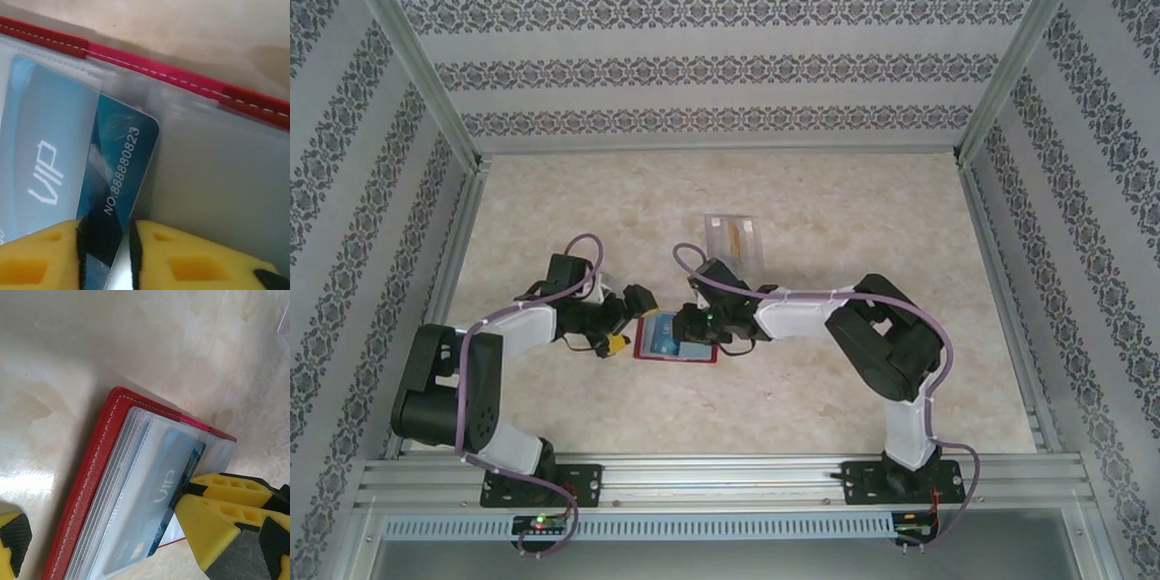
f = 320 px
the blue card located at 48,159 sideways distance from gripper (inches) = left: 0.7
end effector approach offset of the blue card located at 48,159 (inches) = 0.7
gripper line to the blue card located at 48,159, vertical (wrist cam) (inches) = up: 0.6
